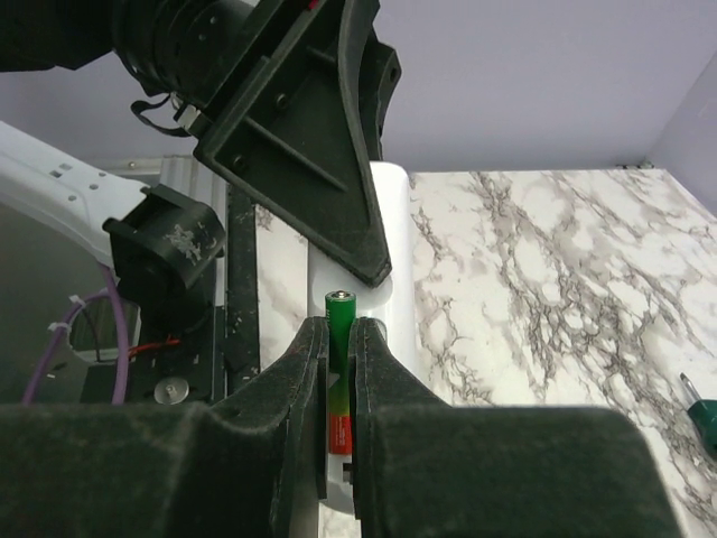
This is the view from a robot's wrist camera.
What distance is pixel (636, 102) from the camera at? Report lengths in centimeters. Roughly 72.0 centimeters.
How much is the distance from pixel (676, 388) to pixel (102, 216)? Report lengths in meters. Roughly 0.578 meters.
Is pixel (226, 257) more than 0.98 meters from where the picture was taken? No.
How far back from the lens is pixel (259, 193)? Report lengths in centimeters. Roughly 17.2 centimeters.
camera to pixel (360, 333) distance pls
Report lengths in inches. Roughly 4.9 inches.
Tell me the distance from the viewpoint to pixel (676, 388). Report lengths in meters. Roughly 0.464 meters.
